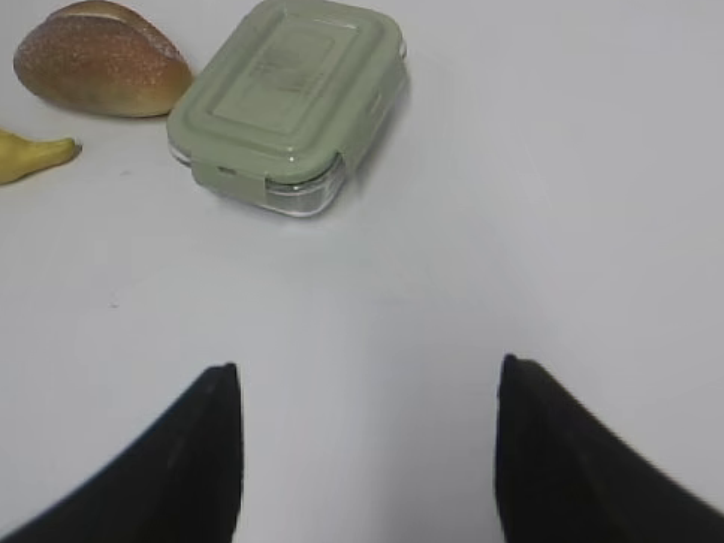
Distance of the spot at pixel (448, 403) from camera < 20in? Reply YES or NO. Answer: YES
How far do you reckon the spot at pixel (144, 280) is from the spot at pixel (380, 422), in inches? Answer: ~6.3in
Give a pixel on the lunch box, and its distance along the optical axis in inches. Answer: (289, 100), 16.0in
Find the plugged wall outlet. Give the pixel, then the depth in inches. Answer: I can't tell, because I don't see any plugged wall outlet.
